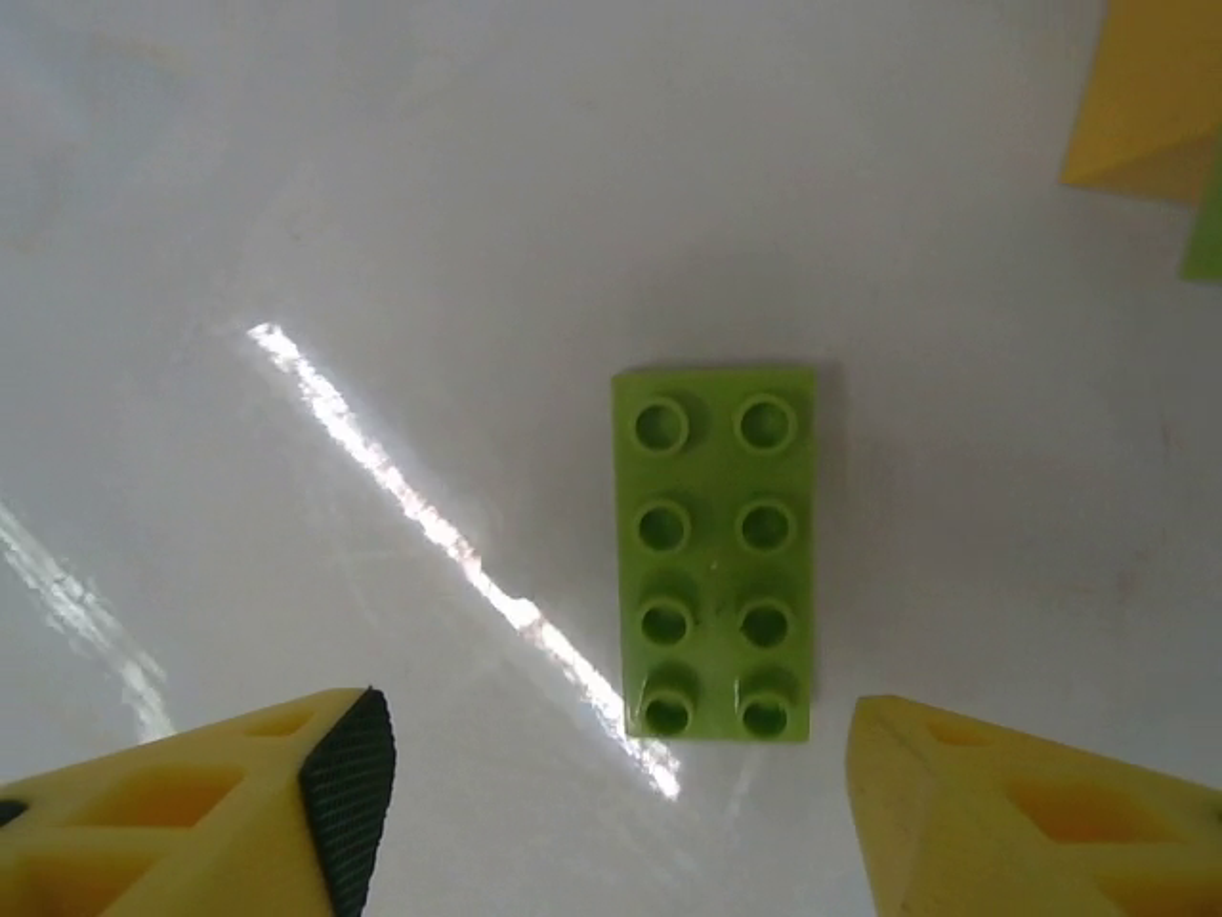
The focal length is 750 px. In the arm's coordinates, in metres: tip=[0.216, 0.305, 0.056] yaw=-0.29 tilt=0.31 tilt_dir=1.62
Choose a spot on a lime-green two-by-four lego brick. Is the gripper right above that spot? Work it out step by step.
Lime-green two-by-four lego brick: at (715, 556)
Where the gripper would land: (637, 630)
Gap right in the image ~ 0.013 m
Gap up in the image ~ 0.013 m
Image right, in the arm's axes = (cos(yaw), sin(yaw)) = (cos(-0.29), sin(-0.29)) = (0.958, -0.286)
Image up, in the arm's axes = (-sin(yaw), cos(yaw)) = (0.286, 0.958)
Move = gap right * image right + gap up * image up = 0.013 * (0.958, -0.286) + 0.013 * (0.286, 0.958) = (0.016, 0.009) m
New position = tip + move = (0.216, 0.305) + (0.016, 0.009) = (0.232, 0.314) m
Distance to move = sqrt(0.016**2 + 0.009**2) = 0.018 m
Lined up (within 0.02 m)? 0.018 < 0.02, so yes
